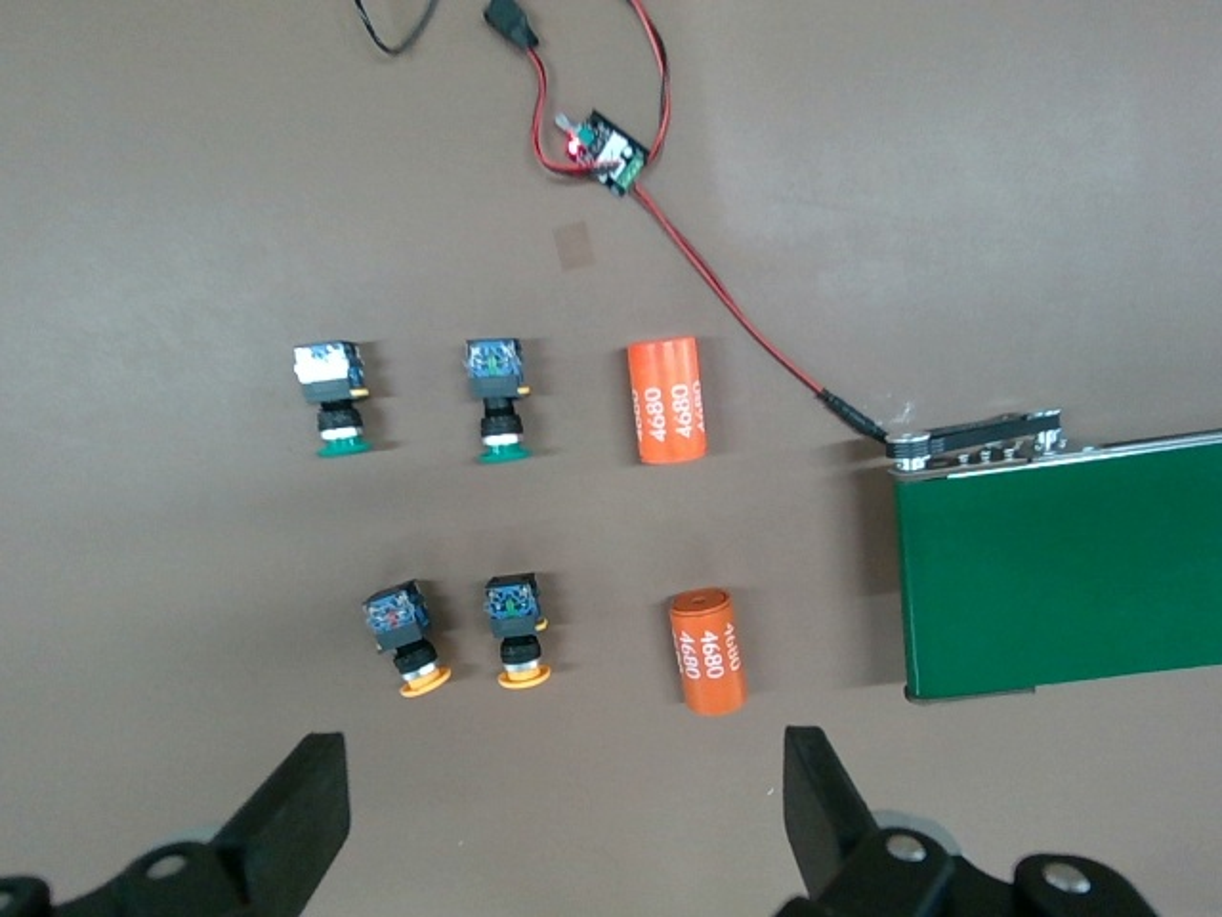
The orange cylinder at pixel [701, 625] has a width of 4 centimeters.
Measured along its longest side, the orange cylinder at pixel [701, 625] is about 9 centimeters.
